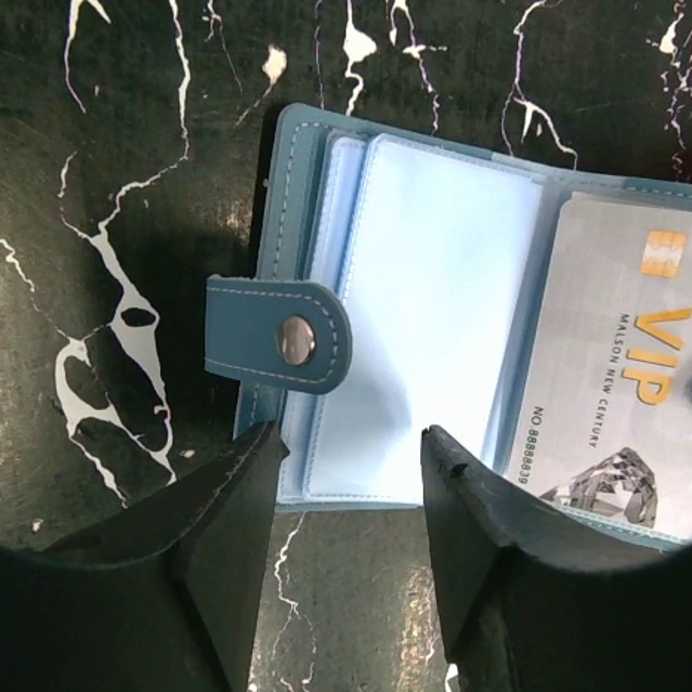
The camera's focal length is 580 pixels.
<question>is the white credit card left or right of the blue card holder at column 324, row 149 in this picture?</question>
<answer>Right</answer>
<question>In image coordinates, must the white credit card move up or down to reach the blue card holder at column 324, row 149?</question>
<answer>Up</answer>
